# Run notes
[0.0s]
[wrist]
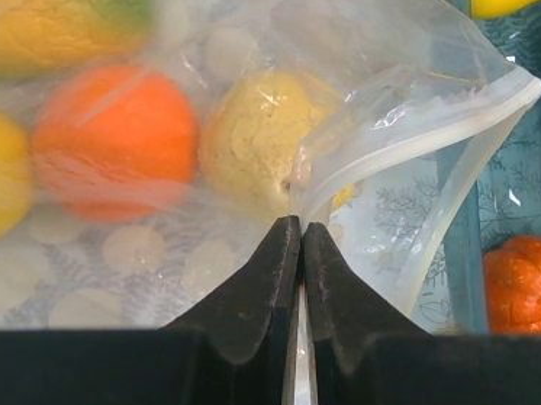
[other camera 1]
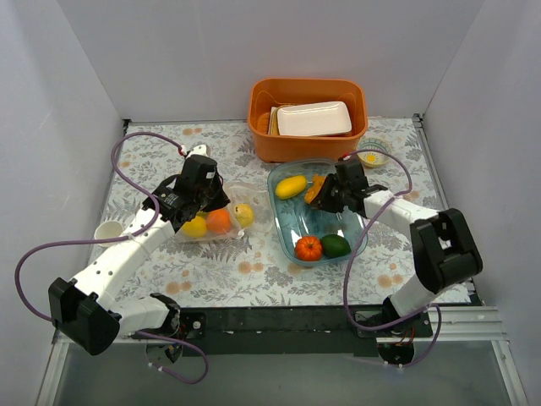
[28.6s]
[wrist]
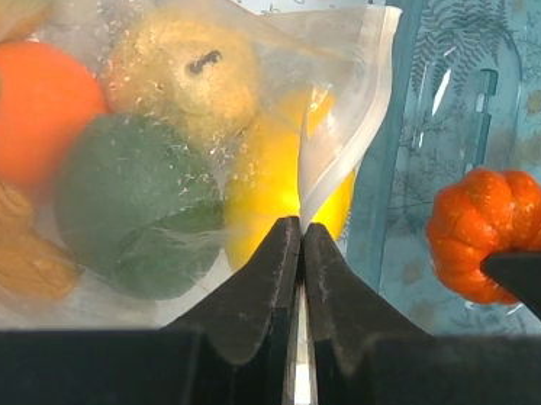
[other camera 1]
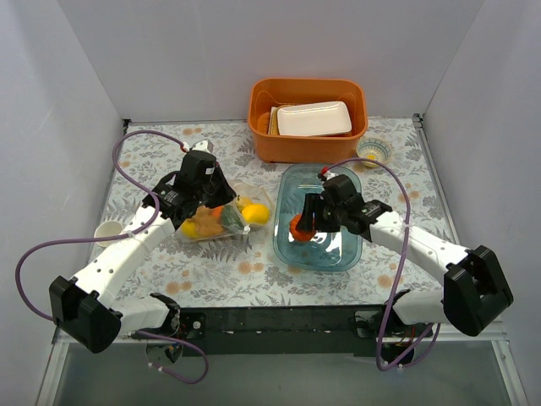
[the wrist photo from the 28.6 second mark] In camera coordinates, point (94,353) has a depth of 3 cm.
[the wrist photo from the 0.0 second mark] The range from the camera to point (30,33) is 25 cm.
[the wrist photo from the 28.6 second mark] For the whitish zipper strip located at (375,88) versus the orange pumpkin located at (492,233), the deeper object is the orange pumpkin.
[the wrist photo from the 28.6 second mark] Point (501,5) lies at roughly 41 cm from the camera.
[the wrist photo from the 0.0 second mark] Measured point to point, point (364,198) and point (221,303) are 28 cm apart.
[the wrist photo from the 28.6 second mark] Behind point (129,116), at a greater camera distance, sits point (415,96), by 15 cm.
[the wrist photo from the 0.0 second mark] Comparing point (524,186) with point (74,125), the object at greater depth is point (524,186).
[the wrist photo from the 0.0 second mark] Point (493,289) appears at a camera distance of 36 cm.
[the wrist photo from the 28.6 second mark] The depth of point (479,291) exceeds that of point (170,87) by 7 cm.
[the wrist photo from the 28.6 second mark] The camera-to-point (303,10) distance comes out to 34 cm.
